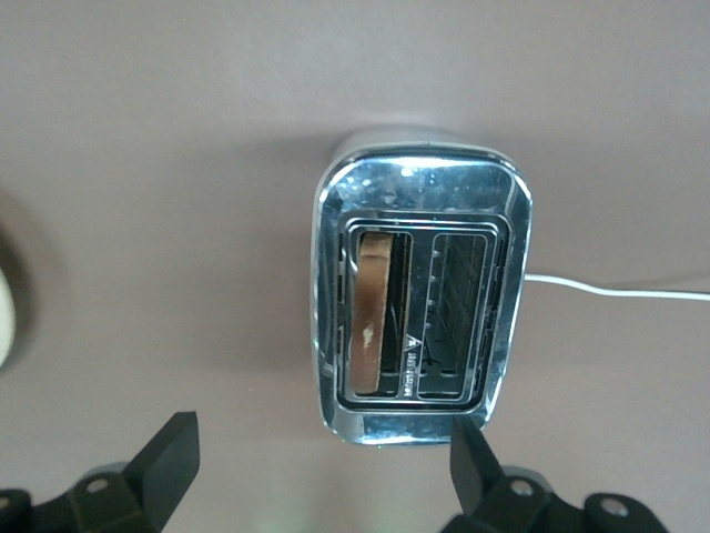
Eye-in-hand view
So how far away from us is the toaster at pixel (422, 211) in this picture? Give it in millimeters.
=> 289
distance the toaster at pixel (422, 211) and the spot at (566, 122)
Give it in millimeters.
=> 259
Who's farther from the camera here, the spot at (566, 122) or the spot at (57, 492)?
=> spot at (57, 492)
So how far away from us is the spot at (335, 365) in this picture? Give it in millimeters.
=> 335
